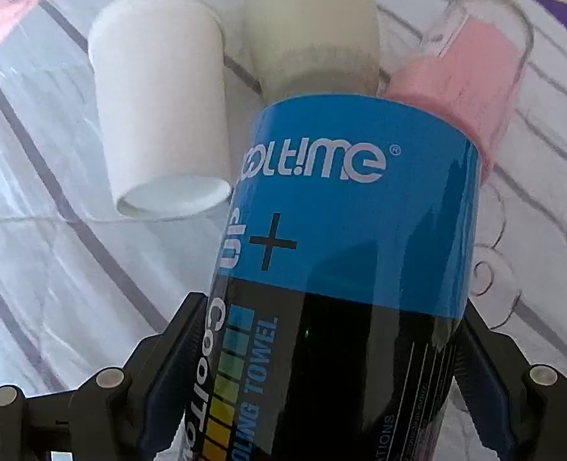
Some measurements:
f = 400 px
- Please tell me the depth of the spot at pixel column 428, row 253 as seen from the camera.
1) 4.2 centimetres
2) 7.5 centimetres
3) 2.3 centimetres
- 2)
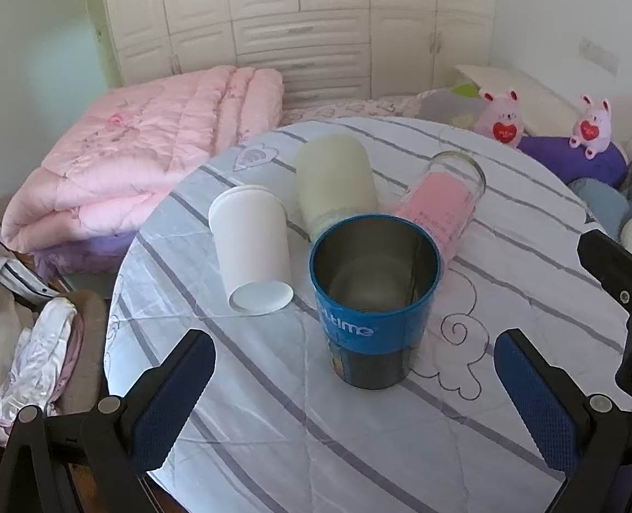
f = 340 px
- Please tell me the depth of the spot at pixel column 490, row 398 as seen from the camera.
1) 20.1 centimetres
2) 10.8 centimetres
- 1)
